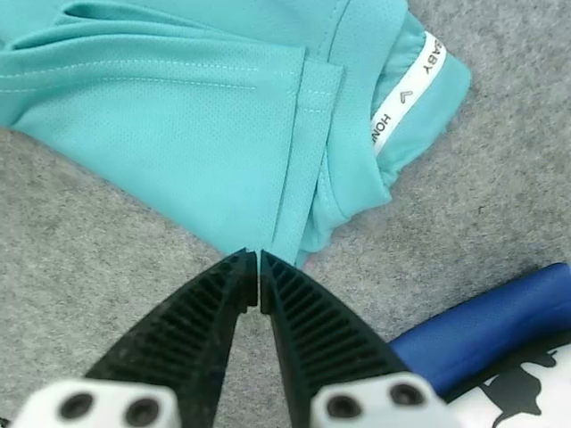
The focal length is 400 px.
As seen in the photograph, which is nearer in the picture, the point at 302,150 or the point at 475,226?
the point at 302,150

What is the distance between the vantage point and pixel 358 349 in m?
0.09

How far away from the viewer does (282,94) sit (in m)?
0.16

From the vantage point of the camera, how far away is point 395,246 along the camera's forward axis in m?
0.20

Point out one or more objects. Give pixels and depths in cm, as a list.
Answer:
- neck label (407, 94): 16.1 cm
- teal shirt (196, 116): 16.4 cm

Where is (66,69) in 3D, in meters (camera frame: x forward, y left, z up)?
(0.156, 0.082, 0.053)

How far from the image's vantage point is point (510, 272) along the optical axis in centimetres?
21.2

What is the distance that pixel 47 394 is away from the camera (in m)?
0.07

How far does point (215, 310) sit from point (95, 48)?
11.2cm

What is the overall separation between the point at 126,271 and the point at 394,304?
14.0 centimetres

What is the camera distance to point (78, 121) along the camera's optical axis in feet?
0.54

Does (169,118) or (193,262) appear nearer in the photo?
(169,118)

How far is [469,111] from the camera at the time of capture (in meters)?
0.18

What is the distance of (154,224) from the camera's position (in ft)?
0.64

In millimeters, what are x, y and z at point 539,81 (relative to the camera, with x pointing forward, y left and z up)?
(174, -111, 55)

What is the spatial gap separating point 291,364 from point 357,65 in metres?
0.12

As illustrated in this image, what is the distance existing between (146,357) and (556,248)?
208 millimetres

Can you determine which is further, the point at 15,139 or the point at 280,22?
the point at 15,139
